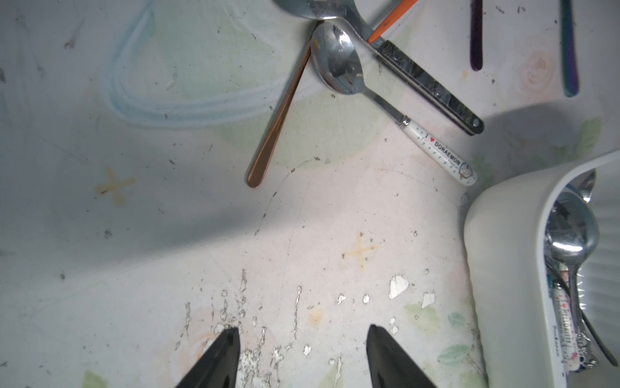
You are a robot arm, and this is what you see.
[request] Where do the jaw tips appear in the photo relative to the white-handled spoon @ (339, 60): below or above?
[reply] Below
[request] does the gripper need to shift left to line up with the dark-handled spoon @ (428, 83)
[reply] No
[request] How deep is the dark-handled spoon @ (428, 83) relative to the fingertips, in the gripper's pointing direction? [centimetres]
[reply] About 13.6 centimetres
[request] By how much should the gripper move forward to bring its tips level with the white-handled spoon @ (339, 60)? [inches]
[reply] About 5.1 inches
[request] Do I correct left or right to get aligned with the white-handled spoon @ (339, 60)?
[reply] Right
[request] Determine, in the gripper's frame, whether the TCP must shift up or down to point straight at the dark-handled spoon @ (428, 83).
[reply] Up
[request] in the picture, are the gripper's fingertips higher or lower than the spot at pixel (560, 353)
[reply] Higher
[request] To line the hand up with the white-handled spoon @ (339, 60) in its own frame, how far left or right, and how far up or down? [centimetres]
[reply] Right: 2.6 centimetres, up: 10.3 centimetres
